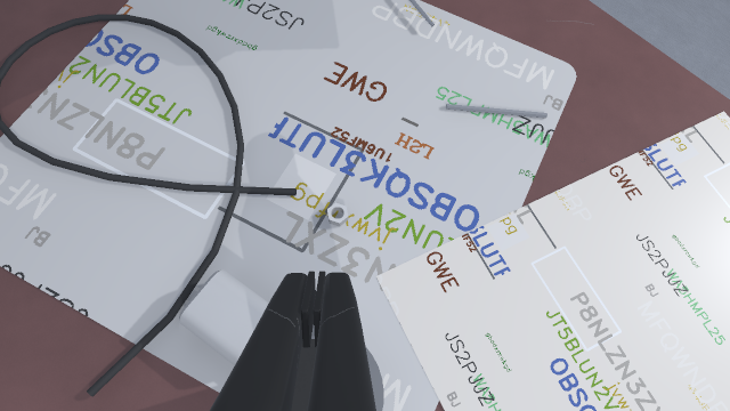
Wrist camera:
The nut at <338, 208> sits 34 centimetres from the camera.
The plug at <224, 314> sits 29 centimetres from the camera.
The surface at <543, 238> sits 34 centimetres from the camera.
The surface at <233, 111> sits 37 centimetres from the camera.
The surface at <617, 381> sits 31 centimetres from the camera.
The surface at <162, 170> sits 35 centimetres from the camera.
